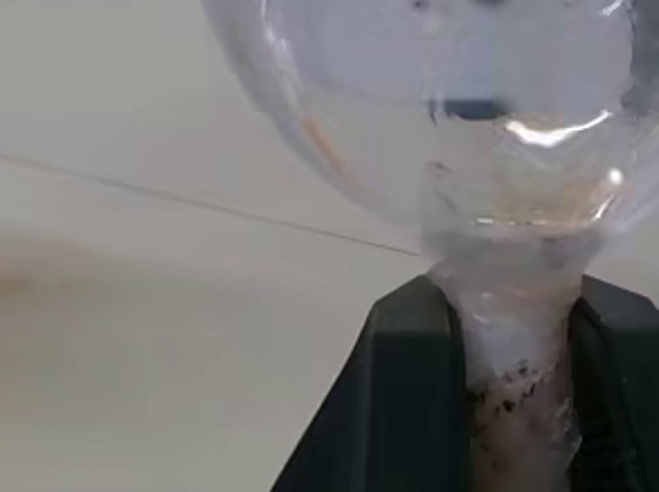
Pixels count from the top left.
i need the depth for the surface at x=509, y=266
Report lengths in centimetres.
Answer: Estimated at 8.0 centimetres.
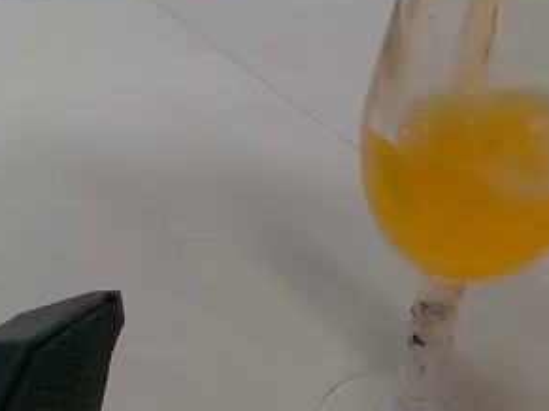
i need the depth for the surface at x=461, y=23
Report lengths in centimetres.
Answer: Estimated at 16.7 centimetres.
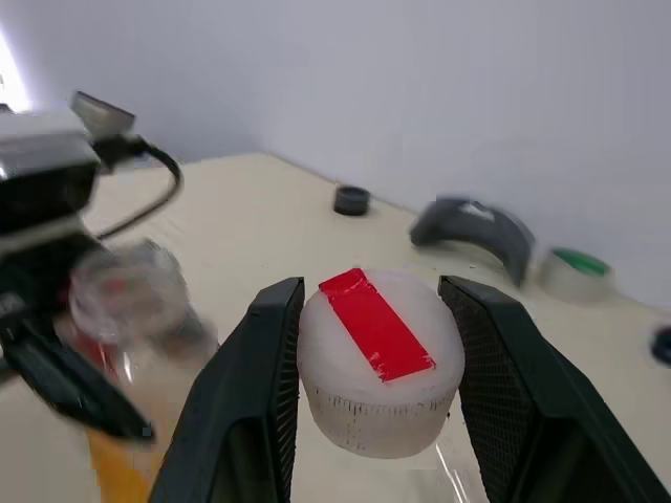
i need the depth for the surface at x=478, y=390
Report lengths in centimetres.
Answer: Estimated at 7.7 centimetres.
